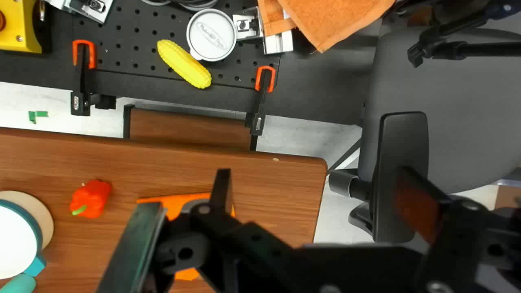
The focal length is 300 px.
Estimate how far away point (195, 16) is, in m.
0.407
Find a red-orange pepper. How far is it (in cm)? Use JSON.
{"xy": [91, 194], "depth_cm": 43.6}
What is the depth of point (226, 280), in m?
0.097
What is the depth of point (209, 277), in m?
0.110
